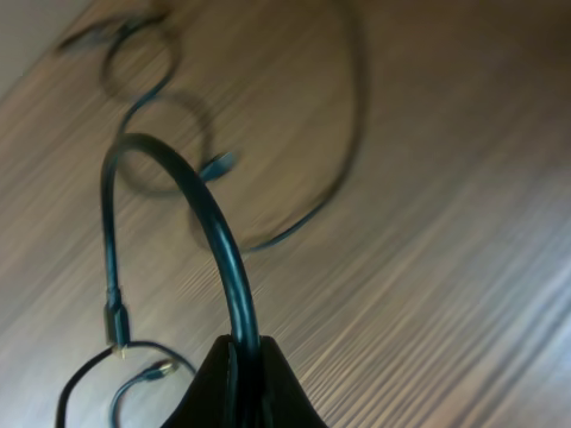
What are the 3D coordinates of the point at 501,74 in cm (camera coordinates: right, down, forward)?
(22.8, -14.9, 43.2)

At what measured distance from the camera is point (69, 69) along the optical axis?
47.6cm

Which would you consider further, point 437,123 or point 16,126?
point 16,126

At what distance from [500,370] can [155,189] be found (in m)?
0.391

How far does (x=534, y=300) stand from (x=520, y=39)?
0.275 m

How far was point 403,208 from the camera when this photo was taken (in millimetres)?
409

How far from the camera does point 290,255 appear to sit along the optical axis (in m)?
0.407

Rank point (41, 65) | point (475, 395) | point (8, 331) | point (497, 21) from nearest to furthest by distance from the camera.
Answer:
point (475, 395)
point (8, 331)
point (497, 21)
point (41, 65)

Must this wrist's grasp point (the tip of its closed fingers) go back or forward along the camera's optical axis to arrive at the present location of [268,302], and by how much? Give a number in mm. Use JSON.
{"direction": "forward", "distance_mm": 304}

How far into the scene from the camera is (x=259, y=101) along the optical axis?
17.56 inches

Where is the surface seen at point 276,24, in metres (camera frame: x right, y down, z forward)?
(-0.012, -0.230, 0.466)

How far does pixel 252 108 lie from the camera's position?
0.445 m

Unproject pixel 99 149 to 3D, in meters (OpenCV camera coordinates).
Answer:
(-0.227, -0.079, 0.450)

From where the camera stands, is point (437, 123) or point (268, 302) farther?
point (437, 123)

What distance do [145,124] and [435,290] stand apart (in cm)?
36.9

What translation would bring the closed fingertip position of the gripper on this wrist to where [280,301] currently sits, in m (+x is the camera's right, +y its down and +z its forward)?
(0.003, 0.055, 0.303)

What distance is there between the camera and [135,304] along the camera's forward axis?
1.335 ft

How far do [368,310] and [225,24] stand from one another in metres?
0.375

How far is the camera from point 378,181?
417 mm

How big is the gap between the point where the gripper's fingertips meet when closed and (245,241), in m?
0.321

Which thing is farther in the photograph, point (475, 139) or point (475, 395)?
point (475, 139)

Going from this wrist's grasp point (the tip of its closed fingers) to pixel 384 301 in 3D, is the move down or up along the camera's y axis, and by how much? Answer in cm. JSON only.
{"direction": "down", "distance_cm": 5.2}

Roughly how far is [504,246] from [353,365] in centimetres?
18.7

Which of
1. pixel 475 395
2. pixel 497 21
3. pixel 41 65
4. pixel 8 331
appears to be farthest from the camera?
pixel 41 65

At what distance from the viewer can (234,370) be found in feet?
0.255

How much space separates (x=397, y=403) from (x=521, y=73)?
362 millimetres

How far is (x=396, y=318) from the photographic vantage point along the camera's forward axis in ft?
1.272
